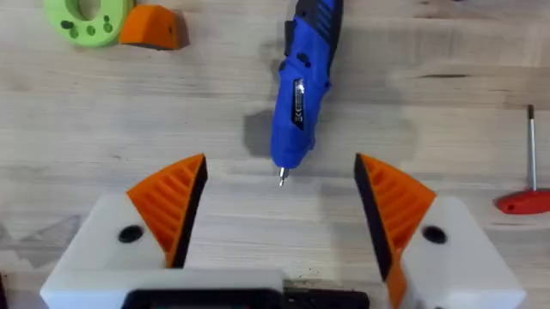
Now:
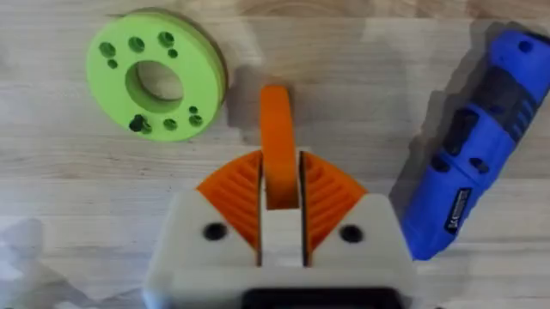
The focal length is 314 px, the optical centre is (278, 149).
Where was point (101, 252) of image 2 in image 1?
[31, 173]
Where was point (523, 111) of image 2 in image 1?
[321, 13]
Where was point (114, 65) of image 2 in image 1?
out of view
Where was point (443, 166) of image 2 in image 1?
[282, 67]
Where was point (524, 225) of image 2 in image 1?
[391, 158]
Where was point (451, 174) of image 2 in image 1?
[286, 70]
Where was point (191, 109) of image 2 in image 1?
[105, 17]
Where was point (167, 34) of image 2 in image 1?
out of view
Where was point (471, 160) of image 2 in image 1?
[297, 55]
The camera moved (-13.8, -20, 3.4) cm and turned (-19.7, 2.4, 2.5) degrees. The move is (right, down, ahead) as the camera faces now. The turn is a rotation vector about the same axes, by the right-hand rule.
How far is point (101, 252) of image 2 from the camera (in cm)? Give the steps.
Match in image 1: (31, 173)
Lens distortion: small
Corrected for the turn = (31, 173) rotated by (19.7, -2.4, -2.5) degrees = (0, 74)
Disparity in y = 74 − 252 = -178 px
Pixels from centre = 74 − 149 = -75 px
Depth = (focal length × move down − pixels from centre × move ahead) ÷ disparity = (314 × (-20) − (-75) × 3.4) ÷ (-178) = (-6280 − (-255)) ÷ (-178) = -6025 ÷ (-178) = 33.8 cm
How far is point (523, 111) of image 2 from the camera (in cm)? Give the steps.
Match in image 1: (321, 13)
Lens distortion: small
Corrected for the turn = (321, 13) rotated by (19.7, -2.4, -2.5) degrees = (307, -146)
Disparity in y = -146 − 111 = -257 px
Pixels from centre = -146 − 149 = -295 px
Depth = (focal length × move down − pixels from centre × move ahead) ÷ disparity = (314 × (-20) − (-295) × 3.4) ÷ (-257) = (-6280 − (-1003)) ÷ (-257) = -5277 ÷ (-257) = 20.5 cm
